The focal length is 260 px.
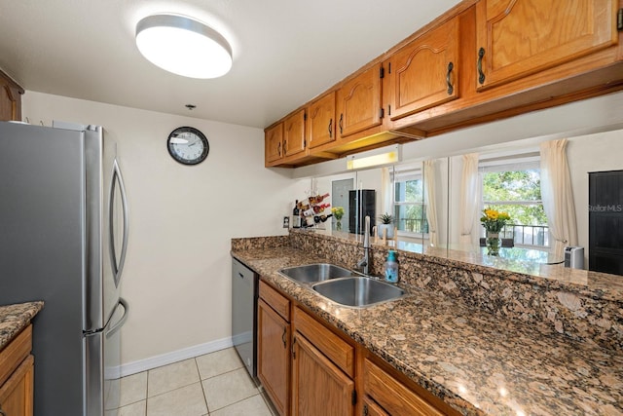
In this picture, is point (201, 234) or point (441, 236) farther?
point (201, 234)

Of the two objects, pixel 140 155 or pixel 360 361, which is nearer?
pixel 360 361

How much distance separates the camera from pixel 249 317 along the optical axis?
207 centimetres

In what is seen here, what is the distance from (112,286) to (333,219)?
5.81 ft

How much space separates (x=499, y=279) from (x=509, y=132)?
25.9 inches

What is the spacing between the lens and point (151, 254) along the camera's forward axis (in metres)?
2.29

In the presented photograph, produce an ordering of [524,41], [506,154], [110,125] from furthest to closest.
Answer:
[110,125]
[506,154]
[524,41]

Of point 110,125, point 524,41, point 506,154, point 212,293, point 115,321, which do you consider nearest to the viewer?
point 524,41

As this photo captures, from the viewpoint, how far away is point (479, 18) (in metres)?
1.02

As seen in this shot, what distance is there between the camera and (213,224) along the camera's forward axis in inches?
101

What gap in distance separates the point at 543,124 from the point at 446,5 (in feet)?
2.08

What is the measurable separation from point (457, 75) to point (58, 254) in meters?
1.98

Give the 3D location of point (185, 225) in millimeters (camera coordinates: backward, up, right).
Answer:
(-2430, -163, -1175)

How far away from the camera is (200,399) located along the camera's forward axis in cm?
191

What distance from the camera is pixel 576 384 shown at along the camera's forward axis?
2.28 ft

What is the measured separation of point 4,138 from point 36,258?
0.56 meters

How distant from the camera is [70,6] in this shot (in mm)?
1084

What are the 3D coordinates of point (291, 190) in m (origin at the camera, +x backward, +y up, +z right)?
(-2.99, 0.20, -0.23)

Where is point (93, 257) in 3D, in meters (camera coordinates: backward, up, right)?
(-1.29, -0.25, -1.08)

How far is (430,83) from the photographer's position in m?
1.21

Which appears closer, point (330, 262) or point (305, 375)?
point (305, 375)

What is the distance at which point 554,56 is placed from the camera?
841 millimetres

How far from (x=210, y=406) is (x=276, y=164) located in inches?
79.8
